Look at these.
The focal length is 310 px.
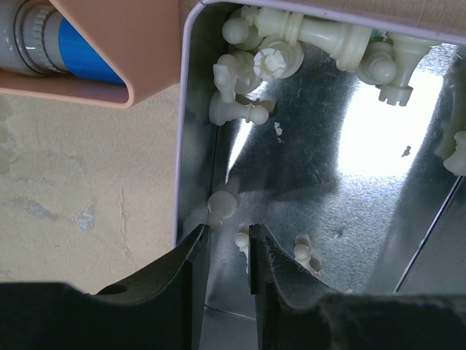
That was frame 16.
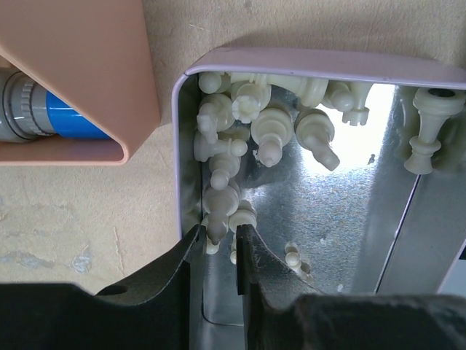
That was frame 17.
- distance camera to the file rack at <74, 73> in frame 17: 8.8 cm.
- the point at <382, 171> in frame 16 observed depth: 14.1 cm.
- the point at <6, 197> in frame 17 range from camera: 19.4 cm.
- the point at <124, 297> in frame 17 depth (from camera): 6.6 cm.
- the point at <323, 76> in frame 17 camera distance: 9.4 cm.
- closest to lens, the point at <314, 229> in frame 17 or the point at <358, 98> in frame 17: The point at <358, 98> in frame 17.
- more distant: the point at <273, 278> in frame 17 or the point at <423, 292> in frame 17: The point at <423, 292> in frame 17.
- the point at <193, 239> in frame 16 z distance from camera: 11.7 cm.
